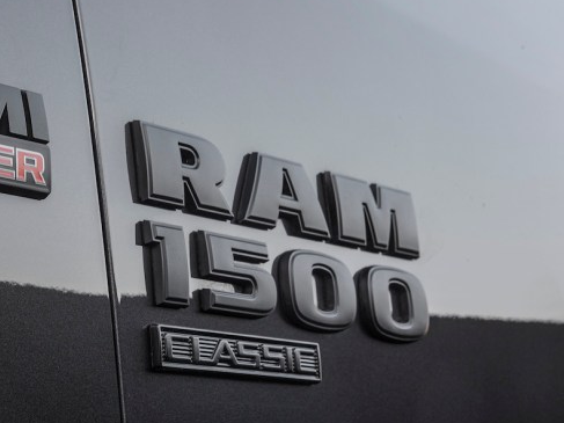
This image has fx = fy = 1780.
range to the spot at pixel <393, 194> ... 1.33 m.
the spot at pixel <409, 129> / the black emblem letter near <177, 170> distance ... 0.26 m.
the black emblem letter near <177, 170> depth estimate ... 1.18 m.
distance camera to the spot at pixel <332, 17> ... 1.35 m.
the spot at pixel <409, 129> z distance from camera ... 1.36 m.
